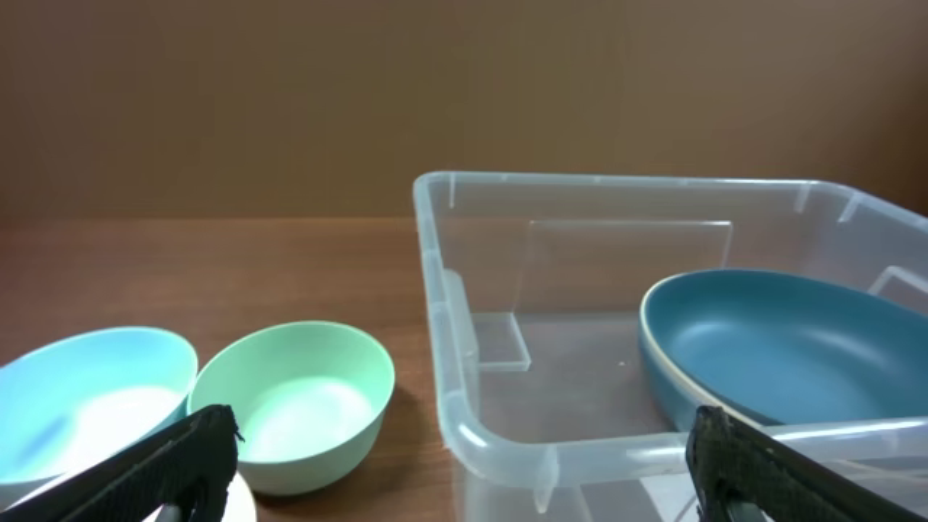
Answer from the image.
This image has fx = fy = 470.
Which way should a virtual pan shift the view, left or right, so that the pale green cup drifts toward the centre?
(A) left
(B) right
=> A
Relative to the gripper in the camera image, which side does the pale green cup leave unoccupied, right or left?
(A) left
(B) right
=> B
